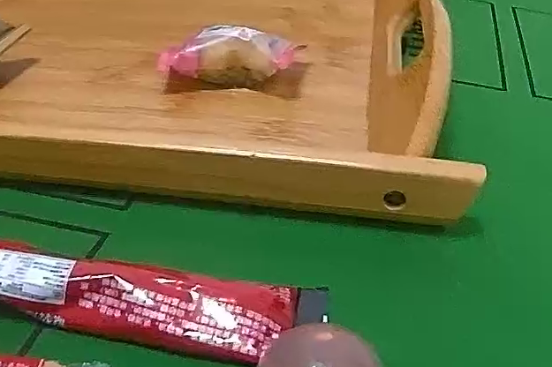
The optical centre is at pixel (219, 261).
Where in 3D space is the long red bar, relative to the camera? Use the camera axes x right, y forward, z up and give the answer in centimeters. (-2.6, 19.8, -2.6)
How many centimeters is the pink-wrapped pastry from the camera along each axis? The axes are x right, y forward, z up; give signed x, y, z. (0.4, 30.2, 7.5)
